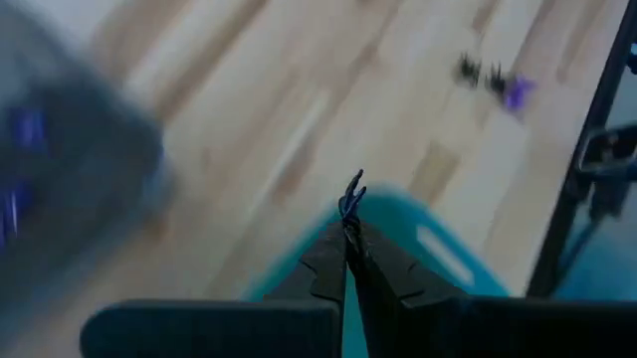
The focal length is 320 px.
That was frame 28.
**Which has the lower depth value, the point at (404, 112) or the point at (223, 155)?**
point at (223, 155)

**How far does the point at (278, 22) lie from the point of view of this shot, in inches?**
10.5

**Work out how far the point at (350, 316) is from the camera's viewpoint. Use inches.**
9.2

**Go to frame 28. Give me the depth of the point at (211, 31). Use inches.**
9.9

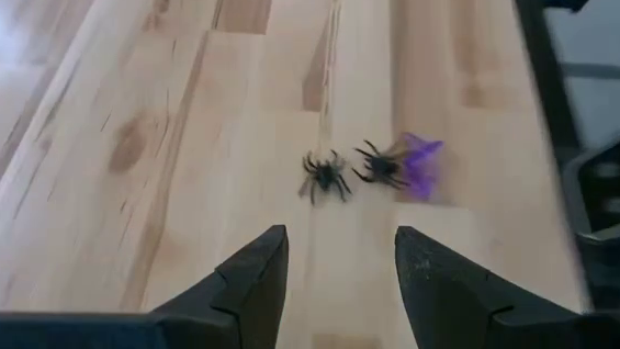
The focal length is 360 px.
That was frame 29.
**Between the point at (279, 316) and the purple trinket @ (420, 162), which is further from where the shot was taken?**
purple trinket @ (420, 162)

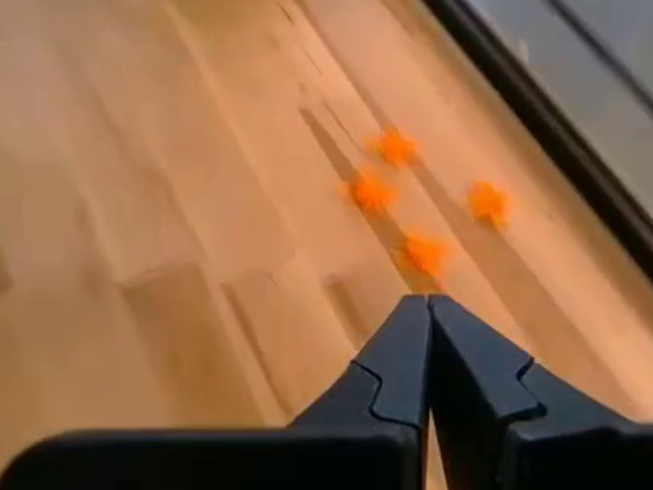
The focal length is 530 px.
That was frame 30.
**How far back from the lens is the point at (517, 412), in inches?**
2.3

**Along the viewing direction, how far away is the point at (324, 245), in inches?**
11.8

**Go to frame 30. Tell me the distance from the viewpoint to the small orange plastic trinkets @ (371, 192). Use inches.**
12.5

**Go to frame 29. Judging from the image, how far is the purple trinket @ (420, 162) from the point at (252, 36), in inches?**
5.7

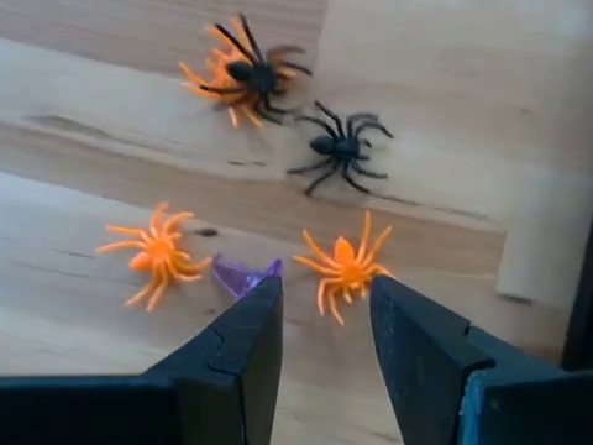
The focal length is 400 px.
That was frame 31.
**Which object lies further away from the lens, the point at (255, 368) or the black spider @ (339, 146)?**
black spider @ (339, 146)

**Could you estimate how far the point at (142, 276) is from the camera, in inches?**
5.1

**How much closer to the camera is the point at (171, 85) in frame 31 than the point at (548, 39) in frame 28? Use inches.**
8.3

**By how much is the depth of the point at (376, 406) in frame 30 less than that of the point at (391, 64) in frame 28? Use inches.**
8.8

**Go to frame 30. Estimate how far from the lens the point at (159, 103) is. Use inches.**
13.0

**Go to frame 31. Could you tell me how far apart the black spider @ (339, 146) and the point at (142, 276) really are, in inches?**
3.0

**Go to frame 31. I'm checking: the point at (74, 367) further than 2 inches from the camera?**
yes

